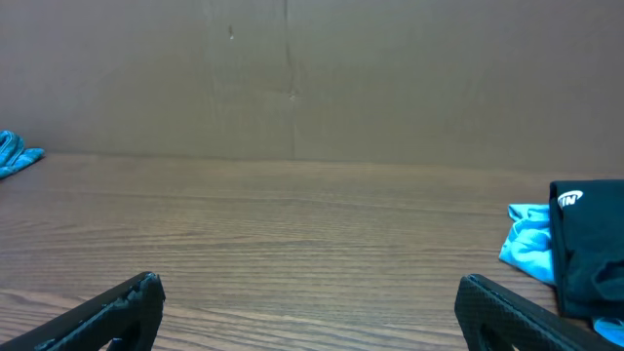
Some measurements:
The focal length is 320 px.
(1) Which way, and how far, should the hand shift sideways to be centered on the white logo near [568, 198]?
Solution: Right 11.4 inches.
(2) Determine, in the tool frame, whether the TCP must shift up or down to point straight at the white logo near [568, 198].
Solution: Down.
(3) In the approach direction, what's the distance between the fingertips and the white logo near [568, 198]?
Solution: Roughly 9.4 inches.
